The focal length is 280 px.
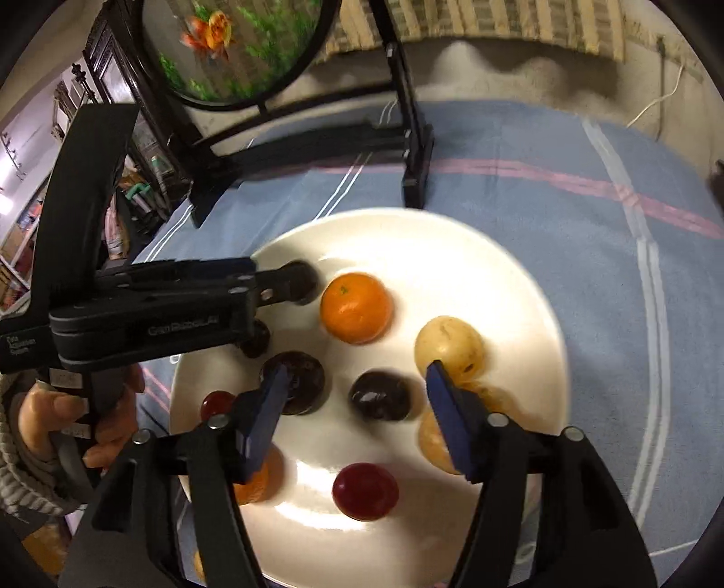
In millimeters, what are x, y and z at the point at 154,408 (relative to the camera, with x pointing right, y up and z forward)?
(-203, -112, 204)

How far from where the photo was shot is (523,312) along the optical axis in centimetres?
13.4

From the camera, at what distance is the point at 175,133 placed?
0.30 meters

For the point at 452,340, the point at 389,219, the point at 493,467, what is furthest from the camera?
the point at 389,219

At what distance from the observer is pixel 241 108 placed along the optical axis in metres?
0.27

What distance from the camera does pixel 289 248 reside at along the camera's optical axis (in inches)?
8.79

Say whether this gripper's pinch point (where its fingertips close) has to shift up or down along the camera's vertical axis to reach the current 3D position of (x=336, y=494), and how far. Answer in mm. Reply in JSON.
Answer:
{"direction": "down", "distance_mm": 59}

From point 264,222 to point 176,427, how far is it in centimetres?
23.5

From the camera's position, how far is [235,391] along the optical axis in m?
0.19

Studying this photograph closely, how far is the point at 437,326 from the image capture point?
135 millimetres

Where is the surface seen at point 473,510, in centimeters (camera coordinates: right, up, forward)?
(5.8, -10.9, 10.0)

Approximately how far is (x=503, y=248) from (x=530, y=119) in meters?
0.24

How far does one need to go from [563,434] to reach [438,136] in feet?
1.12

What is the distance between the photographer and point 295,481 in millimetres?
139

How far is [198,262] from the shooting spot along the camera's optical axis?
0.549 feet

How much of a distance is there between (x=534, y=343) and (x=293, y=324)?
16.4 cm

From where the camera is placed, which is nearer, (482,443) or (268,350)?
(482,443)

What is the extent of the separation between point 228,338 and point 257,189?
1.071 feet

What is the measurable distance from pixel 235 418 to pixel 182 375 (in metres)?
0.14

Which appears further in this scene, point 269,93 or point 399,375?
point 269,93

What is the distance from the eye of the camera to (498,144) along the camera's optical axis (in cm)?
24.8

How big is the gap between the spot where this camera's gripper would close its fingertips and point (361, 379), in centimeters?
2.2

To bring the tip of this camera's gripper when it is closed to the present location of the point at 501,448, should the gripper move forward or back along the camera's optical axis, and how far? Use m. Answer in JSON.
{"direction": "back", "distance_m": 0.068}

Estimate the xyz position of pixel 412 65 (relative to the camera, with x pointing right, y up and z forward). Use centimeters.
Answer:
(16.6, 72.0, 63.6)

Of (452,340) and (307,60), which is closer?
(452,340)

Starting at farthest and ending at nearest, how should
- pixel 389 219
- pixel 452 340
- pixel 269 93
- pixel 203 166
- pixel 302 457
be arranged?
pixel 203 166
pixel 269 93
pixel 389 219
pixel 302 457
pixel 452 340

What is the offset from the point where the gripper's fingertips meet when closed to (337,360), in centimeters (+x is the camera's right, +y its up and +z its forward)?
(-1.5, -0.6, 5.0)
